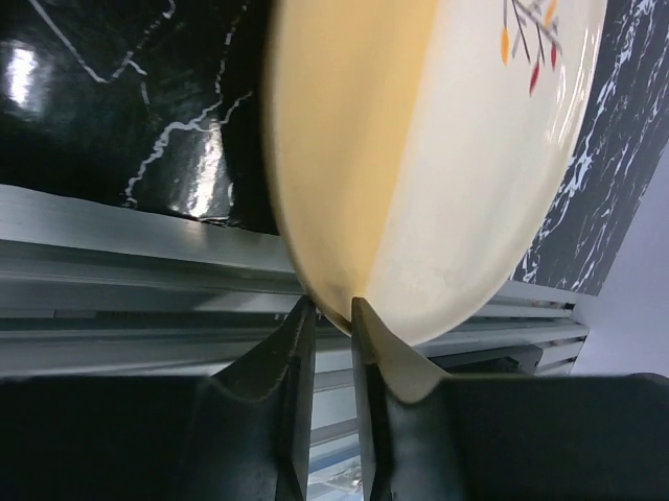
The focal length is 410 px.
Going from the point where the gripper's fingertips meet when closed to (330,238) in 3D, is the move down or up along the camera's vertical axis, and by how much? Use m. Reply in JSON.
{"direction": "up", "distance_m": 0.025}

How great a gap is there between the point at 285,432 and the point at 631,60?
0.364m

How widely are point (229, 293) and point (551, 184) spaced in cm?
20.3

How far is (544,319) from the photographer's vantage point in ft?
1.367

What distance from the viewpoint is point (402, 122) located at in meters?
0.148

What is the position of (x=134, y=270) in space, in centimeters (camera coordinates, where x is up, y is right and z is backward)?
(-0.4, -5.6, -11.1)

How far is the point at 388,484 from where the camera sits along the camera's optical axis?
6.7 cm

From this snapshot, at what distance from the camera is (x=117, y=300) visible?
11.1 cm

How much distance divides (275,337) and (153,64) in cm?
7.0

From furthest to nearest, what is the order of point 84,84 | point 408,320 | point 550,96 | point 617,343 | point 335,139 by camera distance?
point 617,343
point 550,96
point 408,320
point 335,139
point 84,84

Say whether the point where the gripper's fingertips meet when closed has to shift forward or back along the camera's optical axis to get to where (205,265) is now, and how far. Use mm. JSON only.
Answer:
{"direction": "back", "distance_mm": 25}

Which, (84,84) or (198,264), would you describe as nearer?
(84,84)

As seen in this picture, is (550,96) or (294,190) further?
(550,96)

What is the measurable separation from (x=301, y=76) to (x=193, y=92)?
3.0cm

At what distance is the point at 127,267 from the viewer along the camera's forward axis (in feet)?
0.358

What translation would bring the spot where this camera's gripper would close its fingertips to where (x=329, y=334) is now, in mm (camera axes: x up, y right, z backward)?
(-14, -2, -21)

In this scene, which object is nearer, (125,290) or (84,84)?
(84,84)

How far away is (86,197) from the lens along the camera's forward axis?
0.091 meters

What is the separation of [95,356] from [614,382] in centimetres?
11.7

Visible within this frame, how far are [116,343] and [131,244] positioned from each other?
31 millimetres

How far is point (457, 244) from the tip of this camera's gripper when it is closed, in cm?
8.0

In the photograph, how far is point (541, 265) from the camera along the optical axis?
315 millimetres

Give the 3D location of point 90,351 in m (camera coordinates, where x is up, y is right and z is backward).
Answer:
(-0.026, -0.066, -0.108)

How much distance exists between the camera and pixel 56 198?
88mm

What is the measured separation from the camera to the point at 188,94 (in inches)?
3.86

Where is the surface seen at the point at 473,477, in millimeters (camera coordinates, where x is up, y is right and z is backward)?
(-16, 10, -30)

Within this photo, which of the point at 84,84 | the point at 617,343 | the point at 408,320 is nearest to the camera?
the point at 84,84
